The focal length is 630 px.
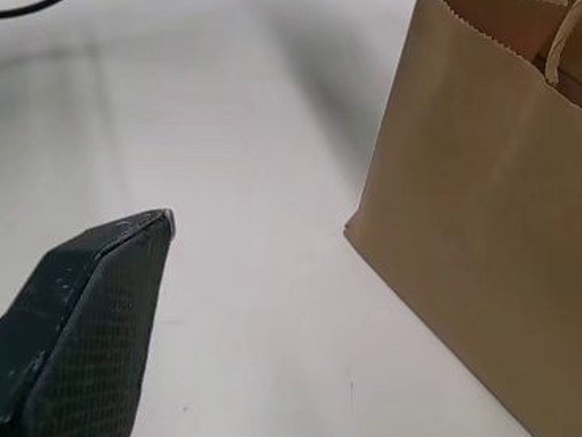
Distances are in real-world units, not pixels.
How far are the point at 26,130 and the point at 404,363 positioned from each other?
0.795 feet

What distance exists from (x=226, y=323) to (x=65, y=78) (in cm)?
18.4

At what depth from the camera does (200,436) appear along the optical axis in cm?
27.8

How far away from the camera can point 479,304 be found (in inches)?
10.20

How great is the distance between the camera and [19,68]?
0.378 metres

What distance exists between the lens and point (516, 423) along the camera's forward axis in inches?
11.03

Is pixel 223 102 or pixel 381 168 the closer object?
pixel 381 168

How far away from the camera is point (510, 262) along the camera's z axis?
0.230m

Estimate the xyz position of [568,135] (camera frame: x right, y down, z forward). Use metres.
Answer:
(0.082, -0.024, 0.179)

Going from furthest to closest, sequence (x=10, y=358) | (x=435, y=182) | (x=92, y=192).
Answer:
1. (x=92, y=192)
2. (x=435, y=182)
3. (x=10, y=358)

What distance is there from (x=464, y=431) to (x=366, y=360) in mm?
53

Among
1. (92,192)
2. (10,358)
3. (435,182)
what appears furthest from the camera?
(92,192)

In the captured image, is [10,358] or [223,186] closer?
[10,358]

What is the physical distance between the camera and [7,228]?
0.334 m

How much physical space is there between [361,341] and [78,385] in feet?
0.798

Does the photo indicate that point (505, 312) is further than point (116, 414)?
Yes

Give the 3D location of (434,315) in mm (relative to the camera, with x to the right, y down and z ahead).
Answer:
(67, 45, 293)

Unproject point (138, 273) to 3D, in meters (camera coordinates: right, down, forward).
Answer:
(-0.021, 0.007, 0.087)

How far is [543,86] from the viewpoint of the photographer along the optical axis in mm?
177

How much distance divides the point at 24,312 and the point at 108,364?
1.2 centimetres

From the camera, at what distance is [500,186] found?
213 millimetres

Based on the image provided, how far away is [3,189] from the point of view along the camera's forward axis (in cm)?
34.3

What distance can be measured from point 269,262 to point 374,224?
0.194 ft
